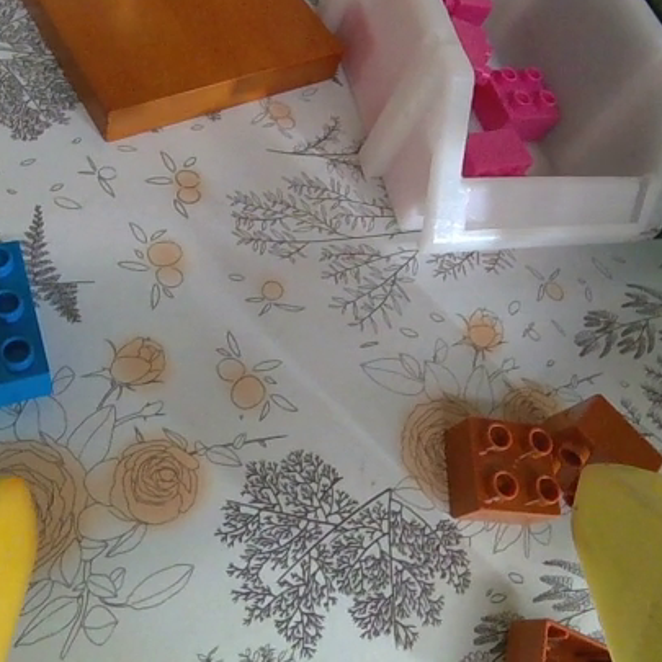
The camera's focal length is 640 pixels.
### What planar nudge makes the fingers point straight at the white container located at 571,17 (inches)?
5.3 right / 1.9 up

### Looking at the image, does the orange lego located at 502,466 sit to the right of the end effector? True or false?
true

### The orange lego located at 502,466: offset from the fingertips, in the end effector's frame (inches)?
2.7 right / 3.2 down / 3.8 forward

